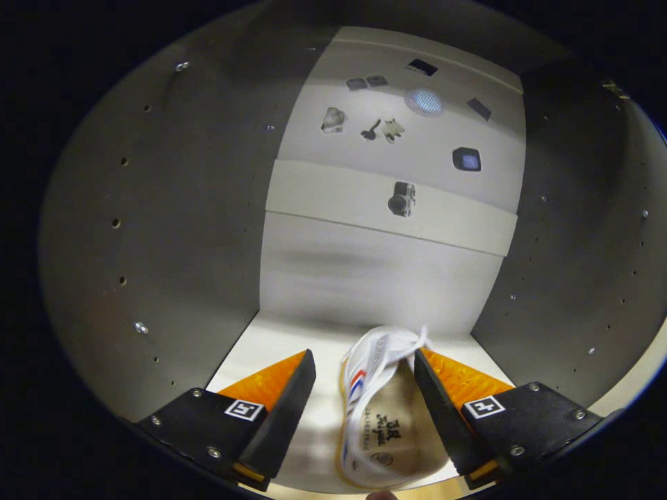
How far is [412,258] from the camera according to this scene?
0.267m

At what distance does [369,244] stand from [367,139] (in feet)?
0.480

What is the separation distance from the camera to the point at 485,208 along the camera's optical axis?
24.4 centimetres

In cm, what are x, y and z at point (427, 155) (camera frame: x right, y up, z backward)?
(11.0, 13.5, -23.8)

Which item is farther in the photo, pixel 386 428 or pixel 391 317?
pixel 391 317

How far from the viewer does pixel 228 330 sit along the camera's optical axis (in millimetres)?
202

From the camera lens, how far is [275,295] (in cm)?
29.0

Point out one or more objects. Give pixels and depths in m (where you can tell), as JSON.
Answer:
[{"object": "pale back panel", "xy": [374, 271], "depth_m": 0.273}, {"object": "open shoe cabinet", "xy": [158, 242]}, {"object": "white shoe", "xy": [380, 417]}]

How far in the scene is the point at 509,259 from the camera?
0.800ft

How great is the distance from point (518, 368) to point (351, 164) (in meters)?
0.340

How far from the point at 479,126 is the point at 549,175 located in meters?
0.124

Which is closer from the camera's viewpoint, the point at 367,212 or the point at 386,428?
the point at 386,428

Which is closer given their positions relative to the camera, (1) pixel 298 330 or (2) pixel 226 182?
(2) pixel 226 182

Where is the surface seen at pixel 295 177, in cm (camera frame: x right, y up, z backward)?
(-4.6, 9.7, -25.3)

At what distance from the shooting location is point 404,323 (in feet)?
0.948

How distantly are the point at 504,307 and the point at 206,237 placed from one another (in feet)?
1.118

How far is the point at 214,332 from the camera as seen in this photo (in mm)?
171

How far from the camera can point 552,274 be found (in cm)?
15.8
